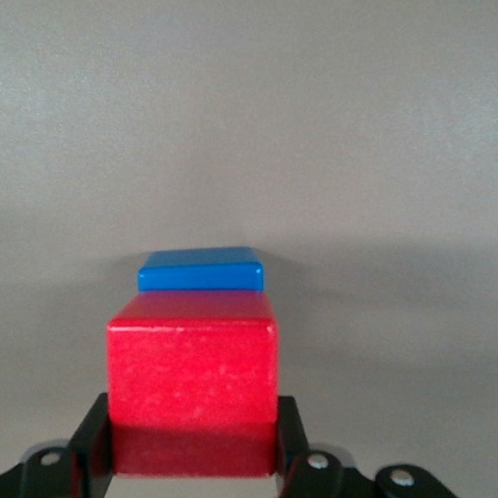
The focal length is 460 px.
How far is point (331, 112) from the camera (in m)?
0.219
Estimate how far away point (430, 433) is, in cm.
24.7
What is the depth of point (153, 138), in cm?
21.8
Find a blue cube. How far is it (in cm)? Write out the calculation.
Position in the image: (201, 271)
Opposite edges: (139, 270), (263, 269)
Apparent span = √((263 − 139)² + (270 − 269)²) = 124 px
Physical span ≈ 4.9 cm
Depth = focal length × physical span ÷ apparent span = 460 × 4.9 ÷ 124 = 18.2 cm
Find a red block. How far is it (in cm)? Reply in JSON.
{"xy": [193, 372], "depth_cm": 13.7}
